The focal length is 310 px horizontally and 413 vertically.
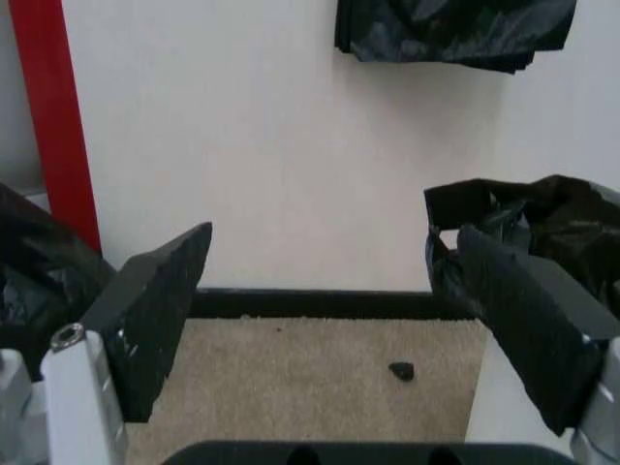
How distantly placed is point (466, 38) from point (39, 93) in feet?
2.503

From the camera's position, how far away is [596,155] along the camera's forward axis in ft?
2.002

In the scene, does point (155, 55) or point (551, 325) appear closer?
point (551, 325)

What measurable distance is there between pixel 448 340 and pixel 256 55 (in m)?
0.559

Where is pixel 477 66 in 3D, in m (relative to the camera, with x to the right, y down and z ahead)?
(0.257, -0.192, 0.471)

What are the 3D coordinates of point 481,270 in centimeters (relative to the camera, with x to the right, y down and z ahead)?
(6.0, 0.9, 10.8)

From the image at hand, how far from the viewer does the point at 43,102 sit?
24.06 inches

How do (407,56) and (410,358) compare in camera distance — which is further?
(410,358)

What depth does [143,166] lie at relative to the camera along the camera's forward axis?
55.1 centimetres

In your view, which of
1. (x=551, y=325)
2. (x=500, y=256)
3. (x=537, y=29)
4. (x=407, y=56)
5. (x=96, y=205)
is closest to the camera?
(x=551, y=325)

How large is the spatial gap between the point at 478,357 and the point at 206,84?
2.098 feet

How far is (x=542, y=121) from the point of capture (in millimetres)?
581

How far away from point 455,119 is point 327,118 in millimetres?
236

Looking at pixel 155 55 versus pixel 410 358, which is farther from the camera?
pixel 410 358

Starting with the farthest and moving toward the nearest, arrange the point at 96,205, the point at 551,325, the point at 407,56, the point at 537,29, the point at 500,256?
the point at 96,205 > the point at 407,56 > the point at 537,29 > the point at 500,256 > the point at 551,325

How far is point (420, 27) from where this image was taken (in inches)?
18.43

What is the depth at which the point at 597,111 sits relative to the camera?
1.909ft

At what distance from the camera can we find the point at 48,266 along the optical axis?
449 mm

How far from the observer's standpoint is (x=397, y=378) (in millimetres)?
574

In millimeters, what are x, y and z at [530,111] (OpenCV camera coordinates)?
(412, -172, 574)

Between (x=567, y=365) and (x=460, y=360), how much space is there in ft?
2.030

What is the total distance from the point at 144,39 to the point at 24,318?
0.345 meters

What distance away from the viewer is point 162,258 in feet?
0.312
